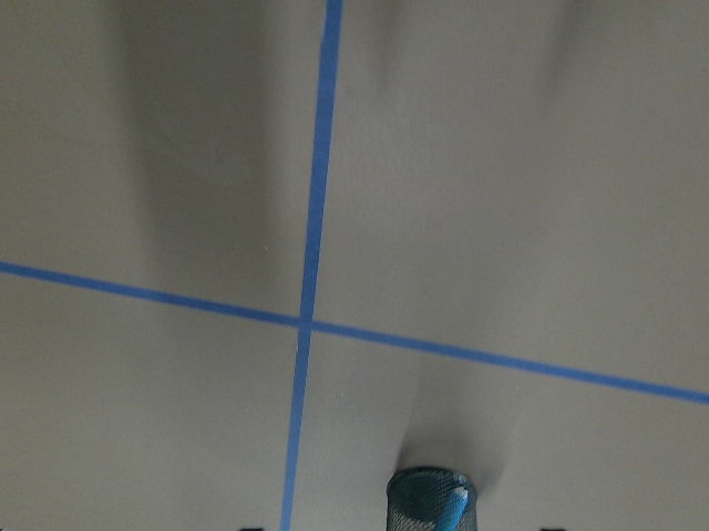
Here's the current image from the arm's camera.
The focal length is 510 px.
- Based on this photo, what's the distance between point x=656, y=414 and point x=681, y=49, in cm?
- roughly 26.5 cm
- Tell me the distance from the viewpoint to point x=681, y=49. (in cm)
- roughly 25.6 cm
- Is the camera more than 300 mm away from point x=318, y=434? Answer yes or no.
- yes
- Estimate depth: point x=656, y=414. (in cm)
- roughly 38.5 cm
